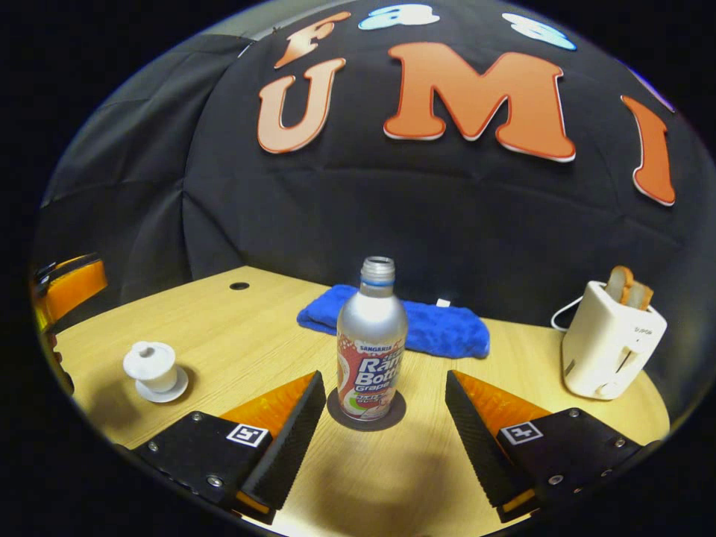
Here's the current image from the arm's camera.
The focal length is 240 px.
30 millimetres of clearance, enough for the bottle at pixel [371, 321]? No.
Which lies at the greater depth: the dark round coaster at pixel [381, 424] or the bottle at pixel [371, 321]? The dark round coaster.
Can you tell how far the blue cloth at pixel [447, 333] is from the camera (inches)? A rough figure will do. 15 inches.
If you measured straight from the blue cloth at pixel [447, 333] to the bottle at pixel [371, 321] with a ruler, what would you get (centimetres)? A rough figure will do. 25 centimetres.
